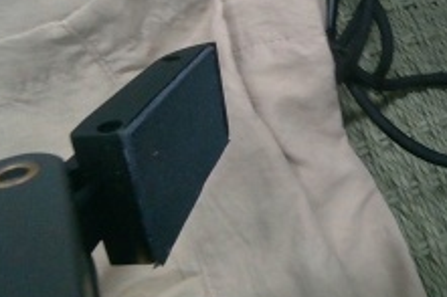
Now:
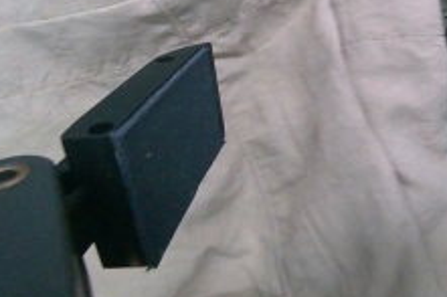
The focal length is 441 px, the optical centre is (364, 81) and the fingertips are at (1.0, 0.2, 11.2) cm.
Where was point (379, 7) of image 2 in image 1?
[267, 15]
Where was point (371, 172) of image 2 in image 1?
[261, 154]
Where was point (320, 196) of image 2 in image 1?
[220, 179]
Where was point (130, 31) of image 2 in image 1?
[45, 53]
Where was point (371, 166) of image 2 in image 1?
[260, 149]
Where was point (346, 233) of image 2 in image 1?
[246, 209]
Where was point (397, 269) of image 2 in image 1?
[290, 236]
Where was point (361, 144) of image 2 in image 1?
[250, 131]
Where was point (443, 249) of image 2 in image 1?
[337, 218]
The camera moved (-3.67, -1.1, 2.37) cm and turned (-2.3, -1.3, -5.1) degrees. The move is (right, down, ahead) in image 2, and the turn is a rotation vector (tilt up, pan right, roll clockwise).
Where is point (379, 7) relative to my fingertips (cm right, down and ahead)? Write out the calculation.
Same point in image 1: (267, 15)
Lens distortion: small
Without the rotation = (267, 15) rotated by (2.3, 1.3, 5.1) degrees = (284, -11)
Shift in x = 284 − 379 = -95 px
Pixels from centre = 284 − 364 = -80 px
Depth = (focal length × move right − pixels from centre × move ahead) ÷ shift = (441 × (-3.67) − (-80) × 2.37) ÷ (-95) = (-1618.47 − (-189.6)) ÷ (-95) = -1428.87 ÷ (-95) = 15.0 cm
Right of the camera = (x − centre x) × depth ÷ focal length = (379 − 364) × 15.0 ÷ 441 = 0.5 cm
Down from the camera = (y − centre y) × depth ÷ focal length = (7 − 81) × 15.0 ÷ 441 = -2.5 cm
From the fingertips = (right, down, depth) − fingertips = (0.5, -2.5, 15.0) − (1.0, 0.2, 11.2) = (-0.5, -2.7, 3.8) cm
Between the fingers? no
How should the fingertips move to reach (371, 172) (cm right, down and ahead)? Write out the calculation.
Same point in image 1: (261, 154)
Lens distortion: small
Without the rotation = (261, 154) rotated by (2.3, 1.3, 5.1) degrees = (267, 127)
Shift in x = 267 − 371 = -104 px
Pixels from centre = 267 − 364 = -97 px
Depth = (focal length × move right − pixels from centre × move ahead) ÷ shift = (441 × (-3.67) − (-97) × 2.37) ÷ (-104) = (-1618.47 − (-229.89)) ÷ (-104) = -1388.58 ÷ (-104) = 13.4 cm
Right of the camera = (x − centre x) × depth ÷ focal length = (371 − 364) × 13.4 ÷ 441 = 0.2 cm
Down from the camera = (y − centre y) × depth ÷ focal length = (172 − 81) × 13.4 ÷ 441 = 2.8 cm
From the fingertips = (right, down, depth) − fingertips = (0.2, 2.8, 13.4) − (1.0, 0.2, 11.2) = (-0.8, 2.6, 2.2) cm
Between the fingers? no
